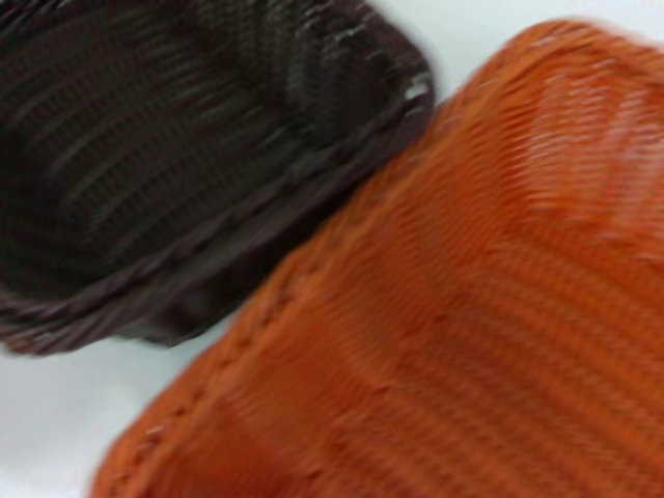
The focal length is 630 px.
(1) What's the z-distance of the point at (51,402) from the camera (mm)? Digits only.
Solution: 377
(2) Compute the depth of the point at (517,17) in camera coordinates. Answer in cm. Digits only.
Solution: 47.9
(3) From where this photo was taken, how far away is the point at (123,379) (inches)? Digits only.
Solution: 15.1
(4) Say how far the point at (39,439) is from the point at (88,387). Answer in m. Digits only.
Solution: 0.038
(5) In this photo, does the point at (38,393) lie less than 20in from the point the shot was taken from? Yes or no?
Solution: yes
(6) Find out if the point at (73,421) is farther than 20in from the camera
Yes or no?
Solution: no
